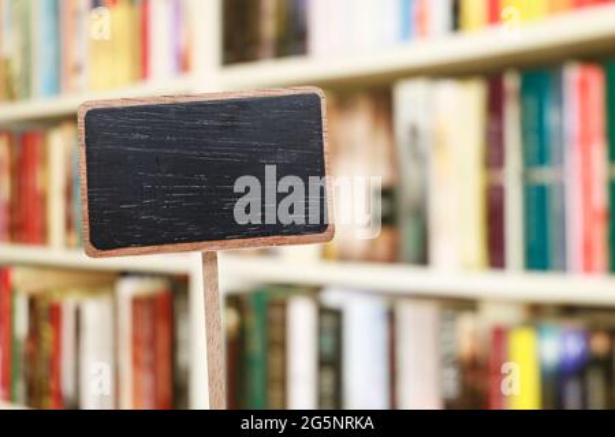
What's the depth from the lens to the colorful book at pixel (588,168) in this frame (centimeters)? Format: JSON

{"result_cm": 116.5}

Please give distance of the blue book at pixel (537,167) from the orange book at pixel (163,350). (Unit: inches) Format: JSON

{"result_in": 24.2}

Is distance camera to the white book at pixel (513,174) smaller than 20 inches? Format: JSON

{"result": false}

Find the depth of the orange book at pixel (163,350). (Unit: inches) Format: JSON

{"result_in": 60.1}

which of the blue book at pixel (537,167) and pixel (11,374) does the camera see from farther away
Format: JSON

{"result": "pixel (11,374)"}

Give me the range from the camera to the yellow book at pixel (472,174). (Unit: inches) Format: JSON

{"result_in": 48.8}

